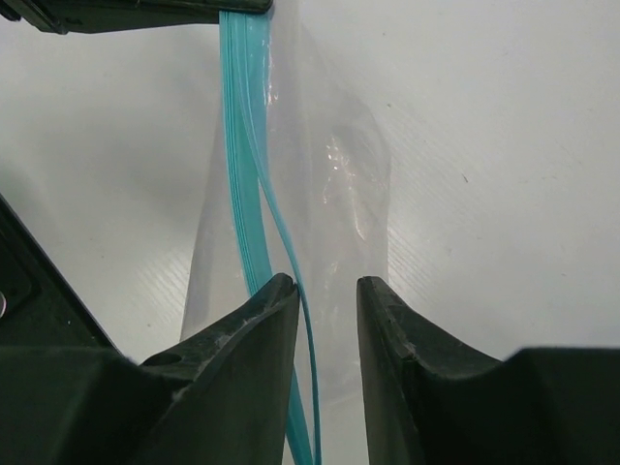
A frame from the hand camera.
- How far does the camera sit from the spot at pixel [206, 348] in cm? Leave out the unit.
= 8.0
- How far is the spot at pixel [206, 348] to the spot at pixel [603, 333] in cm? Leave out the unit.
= 34.3
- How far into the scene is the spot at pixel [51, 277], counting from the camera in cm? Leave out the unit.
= 35.3
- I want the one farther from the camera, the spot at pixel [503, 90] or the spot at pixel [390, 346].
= spot at pixel [503, 90]
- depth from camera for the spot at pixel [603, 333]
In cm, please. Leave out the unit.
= 31.0
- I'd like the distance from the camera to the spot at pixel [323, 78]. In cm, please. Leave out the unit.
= 36.7
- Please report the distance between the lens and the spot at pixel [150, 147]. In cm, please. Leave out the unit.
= 36.8
